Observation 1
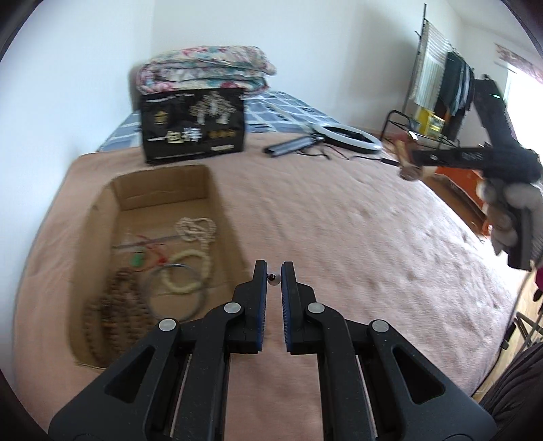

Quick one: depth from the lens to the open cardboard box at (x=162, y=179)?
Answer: ~278 millimeters
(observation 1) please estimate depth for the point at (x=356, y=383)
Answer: ~40 millimeters
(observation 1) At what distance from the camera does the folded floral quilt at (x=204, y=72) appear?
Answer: ~845 millimeters
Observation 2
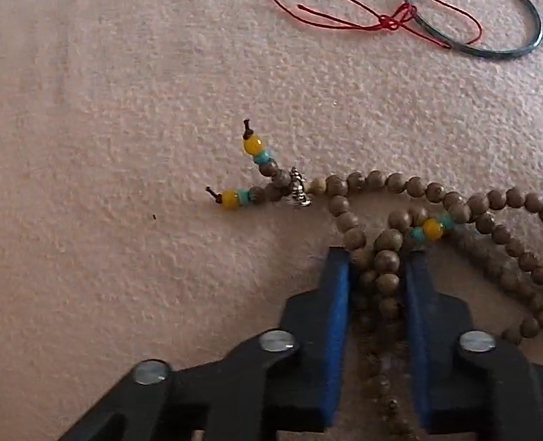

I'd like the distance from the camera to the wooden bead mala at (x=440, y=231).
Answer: ~116 millimeters
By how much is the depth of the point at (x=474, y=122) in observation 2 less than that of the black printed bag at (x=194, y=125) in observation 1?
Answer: 253 millimeters
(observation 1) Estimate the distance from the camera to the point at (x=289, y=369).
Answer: ~157 millimeters
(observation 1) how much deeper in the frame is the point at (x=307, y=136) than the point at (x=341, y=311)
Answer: ~335 millimeters
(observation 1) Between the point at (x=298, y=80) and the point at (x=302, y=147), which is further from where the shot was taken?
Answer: the point at (x=298, y=80)
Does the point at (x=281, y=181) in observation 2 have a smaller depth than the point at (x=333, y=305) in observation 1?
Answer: yes
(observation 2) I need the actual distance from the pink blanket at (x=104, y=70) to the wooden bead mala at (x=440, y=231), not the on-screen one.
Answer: ~148 millimeters
